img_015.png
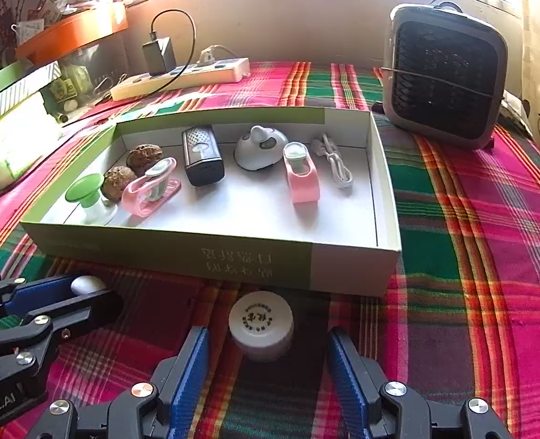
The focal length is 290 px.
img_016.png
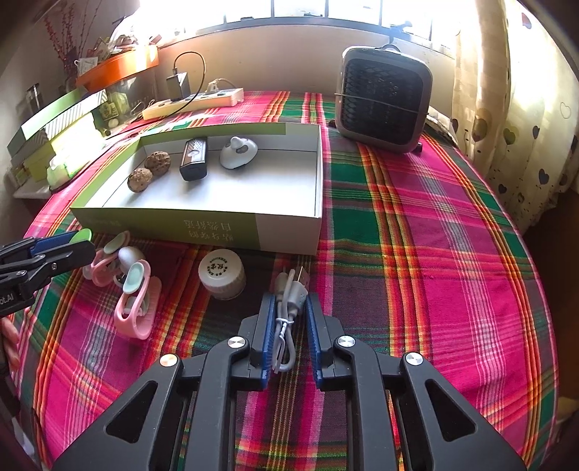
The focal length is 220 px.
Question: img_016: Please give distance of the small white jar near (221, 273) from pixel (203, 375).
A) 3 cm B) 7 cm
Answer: B)

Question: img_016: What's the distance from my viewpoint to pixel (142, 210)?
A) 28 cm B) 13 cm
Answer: B)

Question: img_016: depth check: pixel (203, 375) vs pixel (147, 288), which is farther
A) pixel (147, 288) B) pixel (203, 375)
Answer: A)

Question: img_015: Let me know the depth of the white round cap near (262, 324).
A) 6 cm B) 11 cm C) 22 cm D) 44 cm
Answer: B)

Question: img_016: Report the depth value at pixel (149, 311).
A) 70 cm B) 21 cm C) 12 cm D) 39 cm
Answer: C)

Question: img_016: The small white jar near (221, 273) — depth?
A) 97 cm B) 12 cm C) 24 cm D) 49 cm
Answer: B)

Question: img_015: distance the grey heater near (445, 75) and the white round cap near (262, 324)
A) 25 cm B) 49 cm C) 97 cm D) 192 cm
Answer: A)

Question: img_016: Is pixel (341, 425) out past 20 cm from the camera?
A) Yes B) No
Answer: B)

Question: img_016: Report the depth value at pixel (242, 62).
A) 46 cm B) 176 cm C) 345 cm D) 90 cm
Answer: A)

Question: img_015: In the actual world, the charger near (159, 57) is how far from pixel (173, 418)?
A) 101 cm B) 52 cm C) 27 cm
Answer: B)

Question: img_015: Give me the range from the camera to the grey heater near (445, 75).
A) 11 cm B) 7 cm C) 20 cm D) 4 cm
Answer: C)

